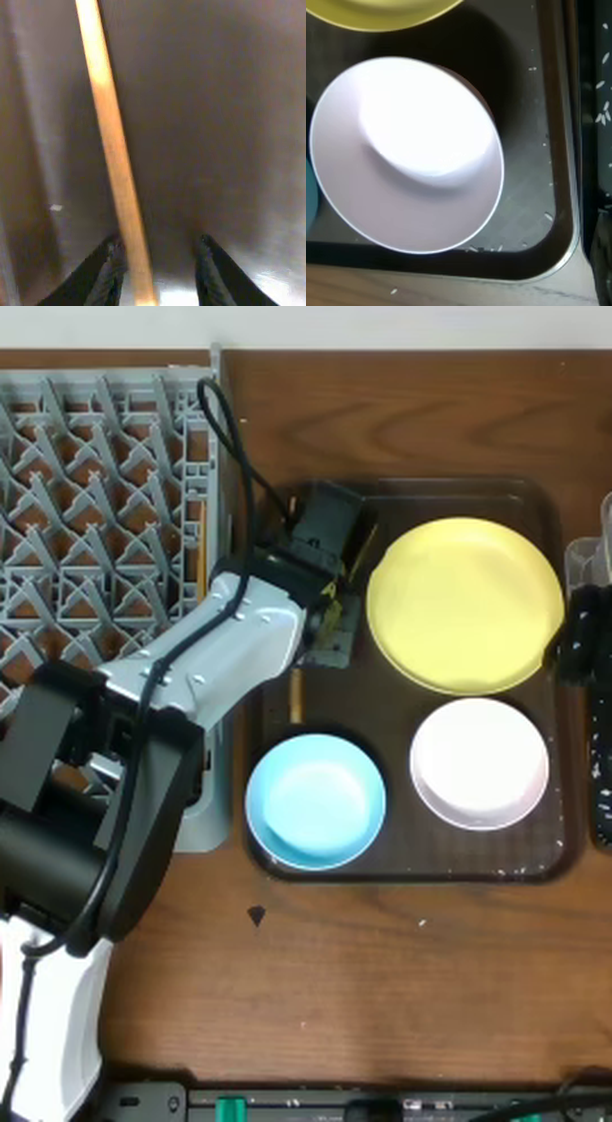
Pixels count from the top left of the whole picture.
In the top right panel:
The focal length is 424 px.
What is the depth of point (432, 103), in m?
0.272
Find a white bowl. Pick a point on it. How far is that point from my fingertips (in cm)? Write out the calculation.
Where the fingertips would meet: at (427, 249), depth ≈ 9.5 cm
White bowl: at (408, 155), depth ≈ 29.1 cm
Ahead = object depth - fingertip depth = 29.1 - 9.5 = 19.6 cm
Right of the fingertips ≈ -1.4 cm
Down from the fingertips ≈ 0.7 cm
Straight-line distance = √(ahead² + right² + down²) = √(19.6² + (-1.4)² + 0.7²) = 19.7 cm
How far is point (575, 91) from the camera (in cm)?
24.5
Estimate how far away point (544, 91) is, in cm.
25.2
